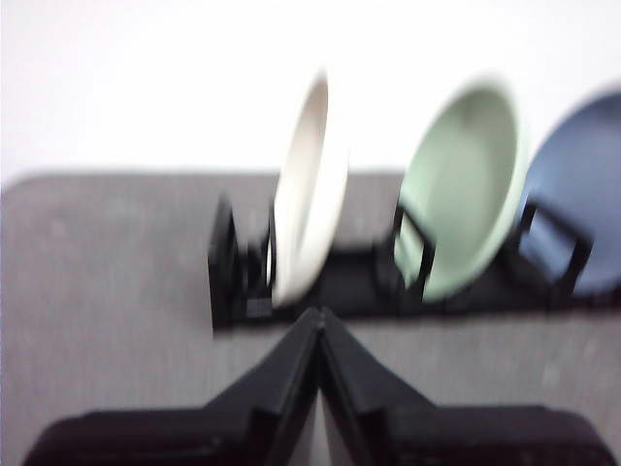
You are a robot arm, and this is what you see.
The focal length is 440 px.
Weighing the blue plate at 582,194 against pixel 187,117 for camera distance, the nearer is the blue plate at 582,194.
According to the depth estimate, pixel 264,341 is 38 centimeters from the camera.
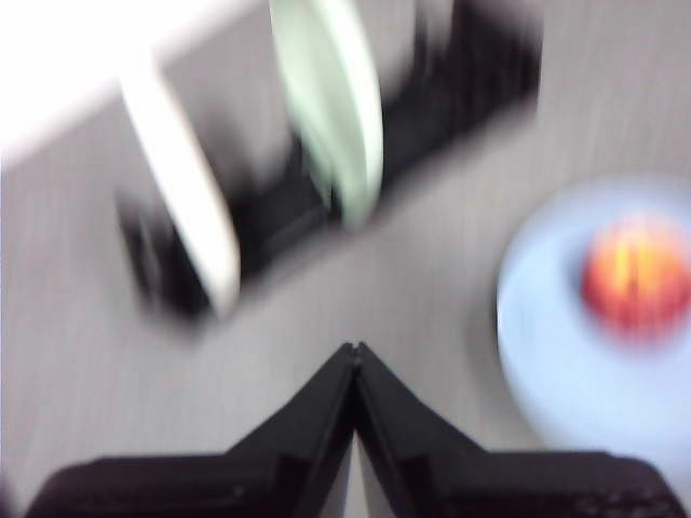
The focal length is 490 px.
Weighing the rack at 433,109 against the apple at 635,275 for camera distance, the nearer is the apple.
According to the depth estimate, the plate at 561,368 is 36 centimeters from the camera.
